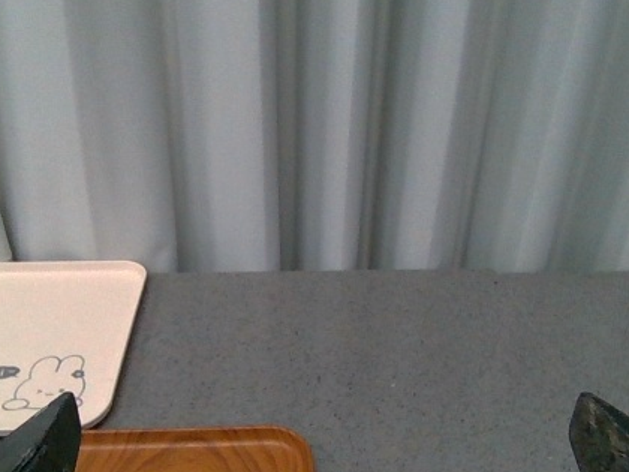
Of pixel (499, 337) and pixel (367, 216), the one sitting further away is pixel (367, 216).
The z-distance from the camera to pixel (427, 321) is 0.63 metres.
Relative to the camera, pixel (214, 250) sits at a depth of 0.71 metres.
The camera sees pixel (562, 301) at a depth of 0.68 metres.
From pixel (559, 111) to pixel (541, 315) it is 0.22 metres.
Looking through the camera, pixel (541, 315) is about 0.65 metres away.
